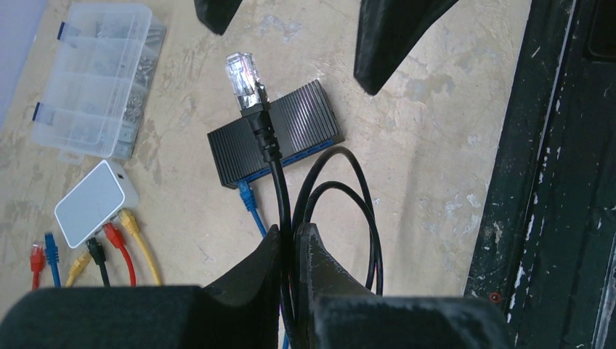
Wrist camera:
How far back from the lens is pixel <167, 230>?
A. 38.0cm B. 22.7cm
A. 38.0cm
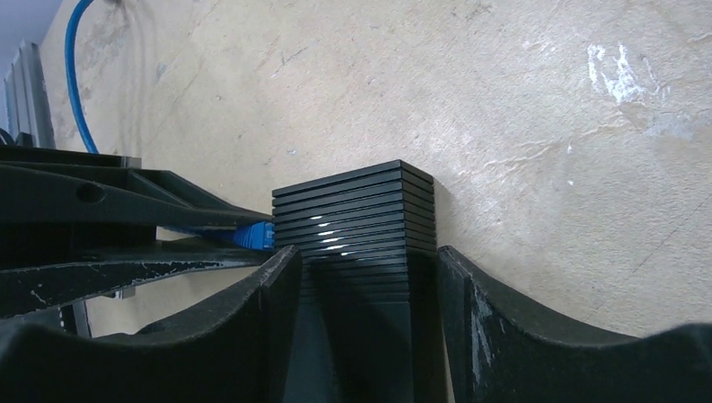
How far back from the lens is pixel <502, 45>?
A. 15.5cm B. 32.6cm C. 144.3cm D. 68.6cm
A. 15.5cm
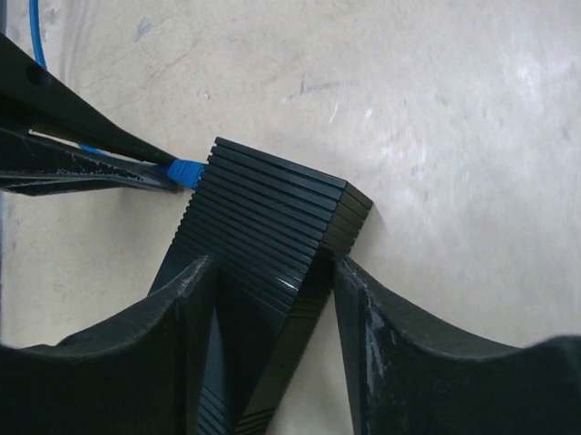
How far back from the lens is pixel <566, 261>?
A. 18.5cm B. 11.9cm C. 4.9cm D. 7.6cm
B. 11.9cm
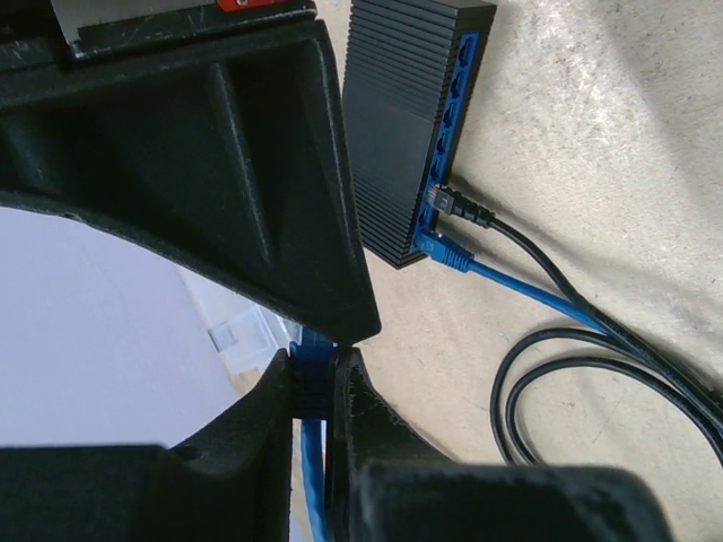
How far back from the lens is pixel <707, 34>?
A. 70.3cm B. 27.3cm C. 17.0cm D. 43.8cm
C. 17.0cm
